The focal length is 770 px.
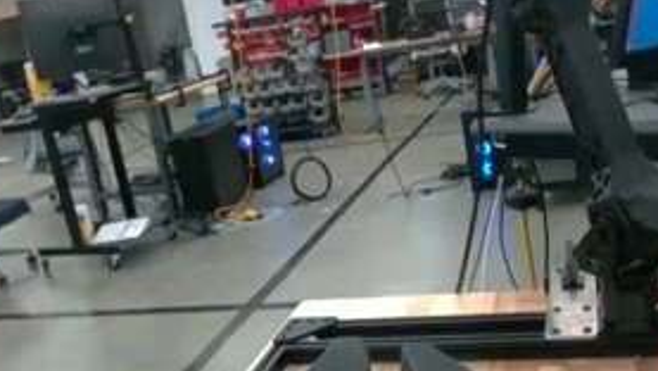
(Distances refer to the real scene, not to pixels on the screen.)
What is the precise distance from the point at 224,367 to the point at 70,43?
1.81 metres

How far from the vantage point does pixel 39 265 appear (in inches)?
144.50

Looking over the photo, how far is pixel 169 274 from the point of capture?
10.533ft

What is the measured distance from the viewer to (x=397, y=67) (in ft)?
16.12

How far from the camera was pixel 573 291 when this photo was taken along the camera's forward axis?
0.73m

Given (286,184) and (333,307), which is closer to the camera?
(333,307)

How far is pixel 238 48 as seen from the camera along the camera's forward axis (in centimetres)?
467.7

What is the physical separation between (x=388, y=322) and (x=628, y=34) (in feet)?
1.37

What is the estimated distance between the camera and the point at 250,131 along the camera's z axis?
395.0 centimetres

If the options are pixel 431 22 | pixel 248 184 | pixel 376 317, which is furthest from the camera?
pixel 431 22

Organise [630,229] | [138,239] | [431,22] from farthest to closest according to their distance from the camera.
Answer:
[431,22] > [138,239] > [630,229]

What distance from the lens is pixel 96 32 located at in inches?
137.14

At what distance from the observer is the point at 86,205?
3.75 metres

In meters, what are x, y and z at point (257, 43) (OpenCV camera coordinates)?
(-0.434, -0.847, 4.708)

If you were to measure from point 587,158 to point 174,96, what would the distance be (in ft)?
10.44

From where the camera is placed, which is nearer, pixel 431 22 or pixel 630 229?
pixel 630 229

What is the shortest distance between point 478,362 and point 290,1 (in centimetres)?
424.0

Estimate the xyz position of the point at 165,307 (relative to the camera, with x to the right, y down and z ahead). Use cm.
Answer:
(-62.2, 46.6, 288.2)

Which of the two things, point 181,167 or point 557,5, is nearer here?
point 557,5

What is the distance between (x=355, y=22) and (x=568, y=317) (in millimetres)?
4264

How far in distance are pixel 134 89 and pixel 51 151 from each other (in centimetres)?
45.9

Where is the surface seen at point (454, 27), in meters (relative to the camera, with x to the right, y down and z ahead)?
(0.729, -0.912, 4.562)

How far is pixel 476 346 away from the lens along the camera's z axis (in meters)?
0.71
